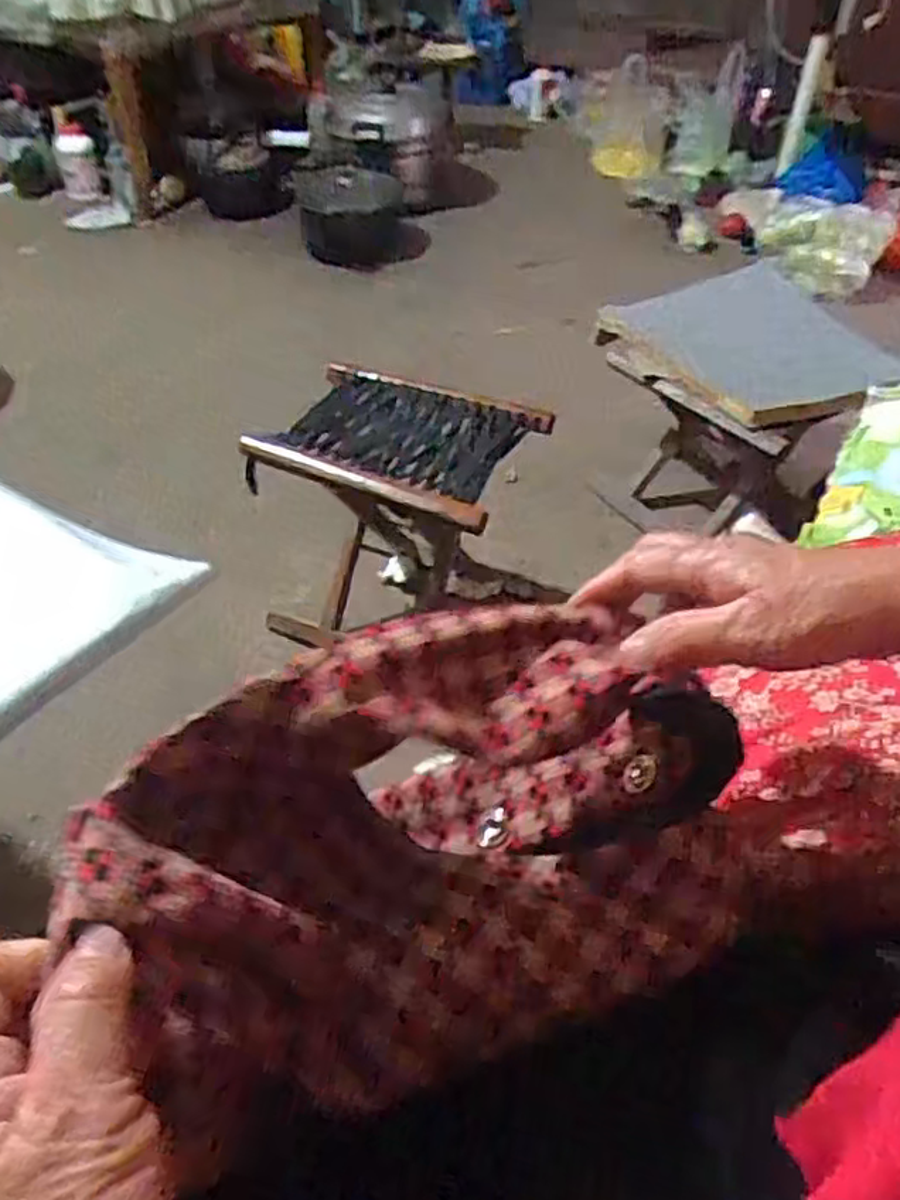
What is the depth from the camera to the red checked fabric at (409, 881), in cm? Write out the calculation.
Edges: (135, 1001), (737, 724)
Actual size across the view ≈ 27.4 cm
Apparent size = √((737 - 135)² + (1001 - 724)²) = 663 px
Focal length ≈ 870 px
Depth = focal length · actual size / apparent size = 870 · 27.4 / 663 = 36.0 cm
